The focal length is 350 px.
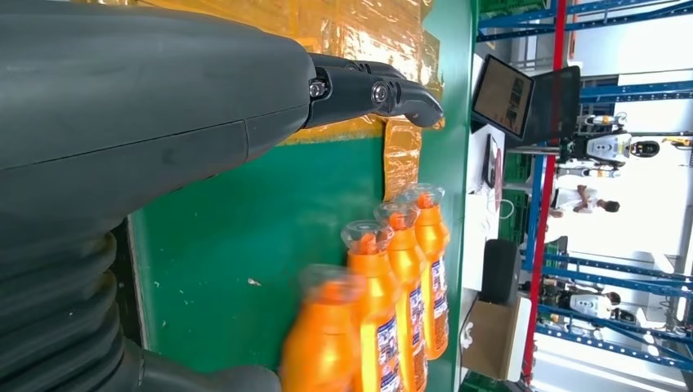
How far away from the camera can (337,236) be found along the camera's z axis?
16.78 inches
